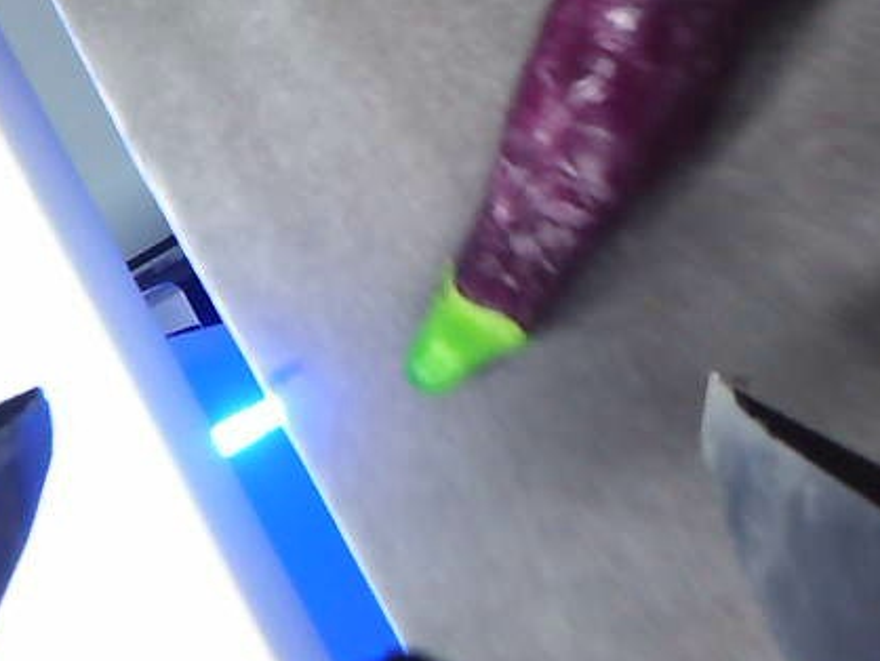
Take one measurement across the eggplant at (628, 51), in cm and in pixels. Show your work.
Physical span: about 3.2 cm
Opposite edges: (546, 19), (714, 85)
Span in pixels = sqrt((714 - 546)^2 + (85 - 19)^2) = 180 px
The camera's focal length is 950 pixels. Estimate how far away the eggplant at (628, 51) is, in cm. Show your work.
Depth = focal length * physical span / span in pixels = 950 * 3.2 / 180 = 16.9 cm
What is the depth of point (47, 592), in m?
0.238
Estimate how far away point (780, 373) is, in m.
0.189
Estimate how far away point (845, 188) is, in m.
0.183
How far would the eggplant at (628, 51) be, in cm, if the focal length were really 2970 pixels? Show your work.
Depth = focal length * physical span / span in pixels = 2970 * 3.2 / 180 = 52.8 cm
